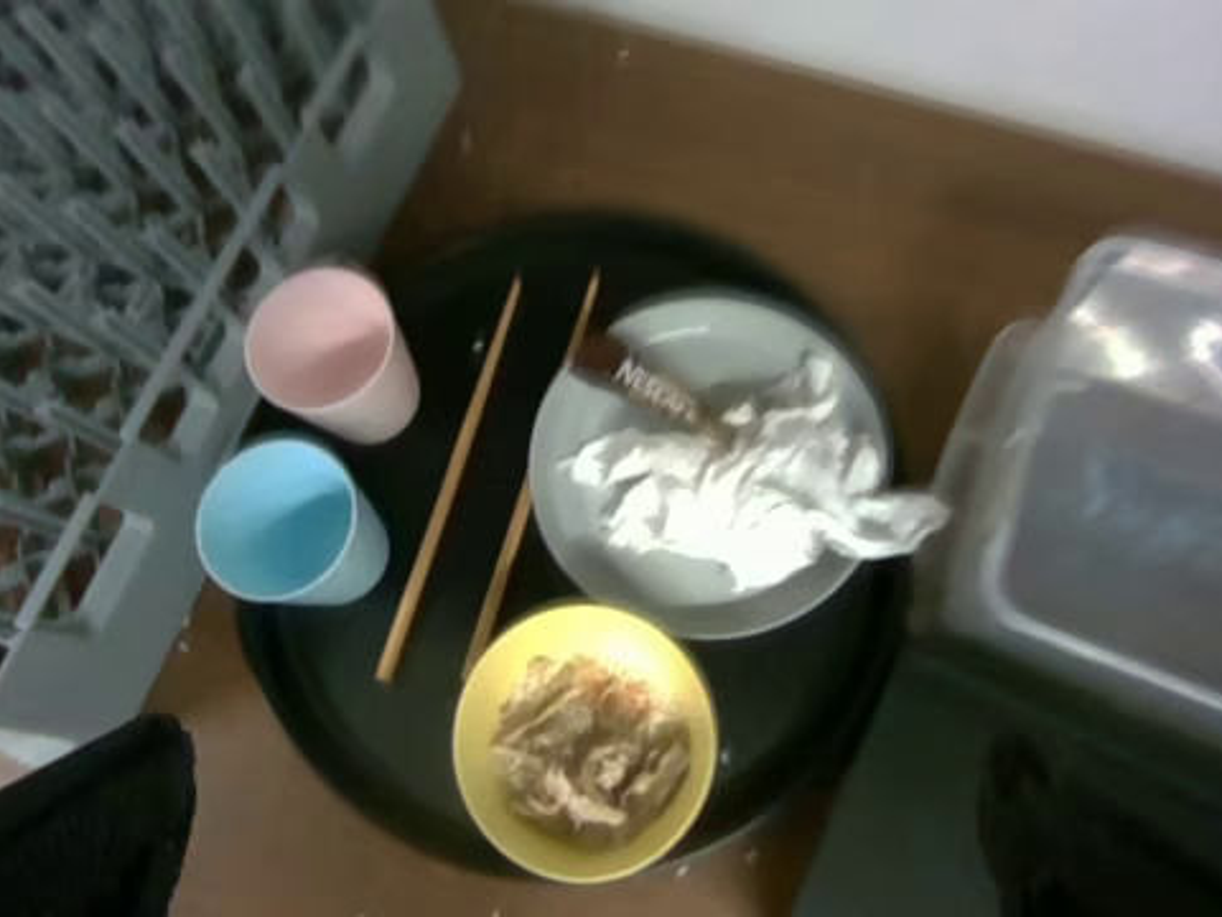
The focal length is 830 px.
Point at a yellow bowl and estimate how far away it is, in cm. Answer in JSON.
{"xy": [596, 632], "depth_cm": 40.5}
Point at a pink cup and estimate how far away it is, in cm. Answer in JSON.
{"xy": [324, 347], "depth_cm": 43.1}
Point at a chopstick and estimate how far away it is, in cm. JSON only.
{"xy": [500, 334], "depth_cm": 48.8}
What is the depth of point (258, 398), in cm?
46.0
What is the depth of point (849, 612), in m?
0.418
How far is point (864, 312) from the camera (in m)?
0.477
